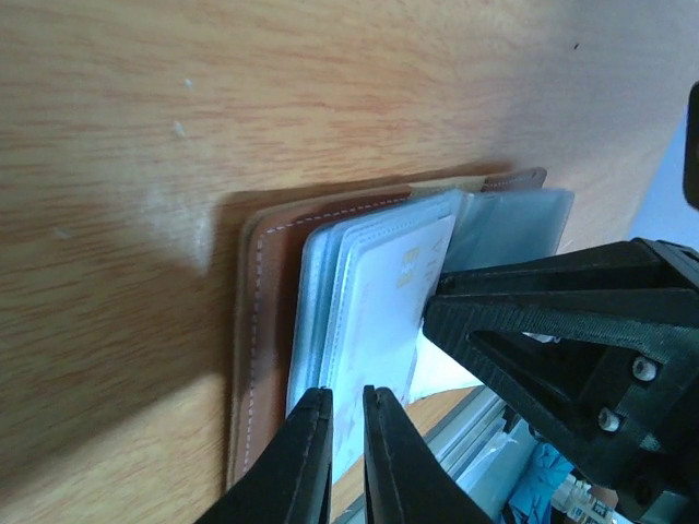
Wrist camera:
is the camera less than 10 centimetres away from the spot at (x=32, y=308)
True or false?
true

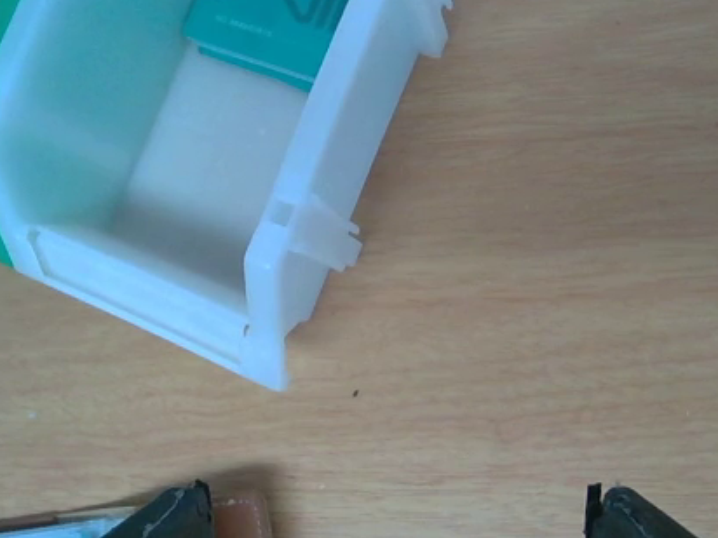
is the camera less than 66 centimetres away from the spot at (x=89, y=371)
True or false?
true

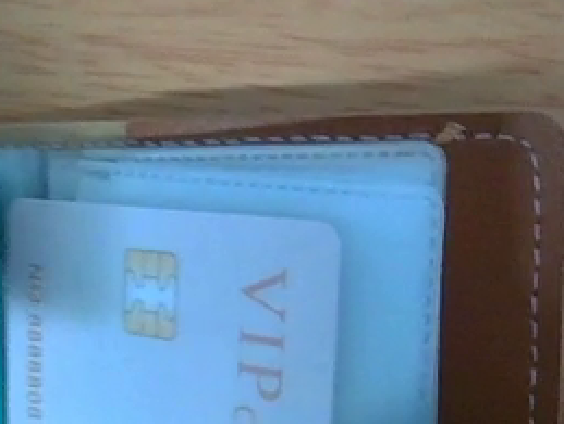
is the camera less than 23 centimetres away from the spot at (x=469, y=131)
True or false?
true

